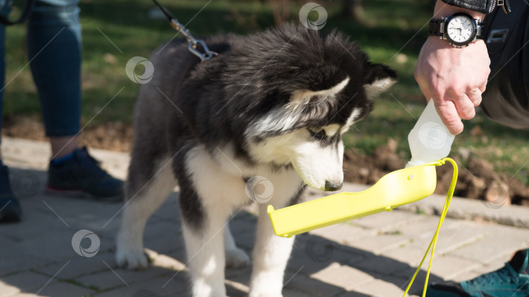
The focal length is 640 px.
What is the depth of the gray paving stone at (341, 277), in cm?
357.8
